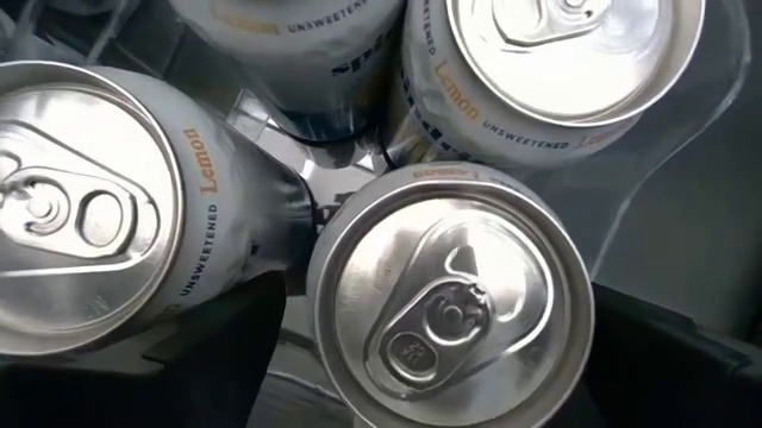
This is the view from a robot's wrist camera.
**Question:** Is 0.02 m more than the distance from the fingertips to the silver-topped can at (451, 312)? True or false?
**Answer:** false

